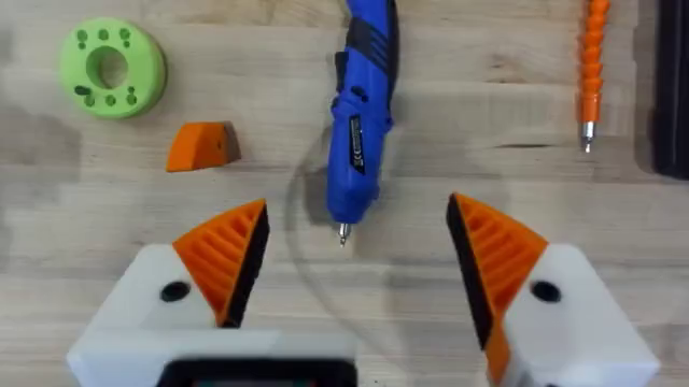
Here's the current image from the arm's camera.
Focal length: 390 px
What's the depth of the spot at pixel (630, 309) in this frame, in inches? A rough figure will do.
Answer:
It's 16 in away.
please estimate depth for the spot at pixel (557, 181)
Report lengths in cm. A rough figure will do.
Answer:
I'd estimate 38 cm.
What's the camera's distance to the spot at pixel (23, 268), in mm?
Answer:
The spot at pixel (23, 268) sits about 396 mm away.
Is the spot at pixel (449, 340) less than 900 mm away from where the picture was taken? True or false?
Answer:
true
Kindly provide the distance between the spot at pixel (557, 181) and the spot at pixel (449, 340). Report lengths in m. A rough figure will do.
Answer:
About 0.19 m, straight-line.
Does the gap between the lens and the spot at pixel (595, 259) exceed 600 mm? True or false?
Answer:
false
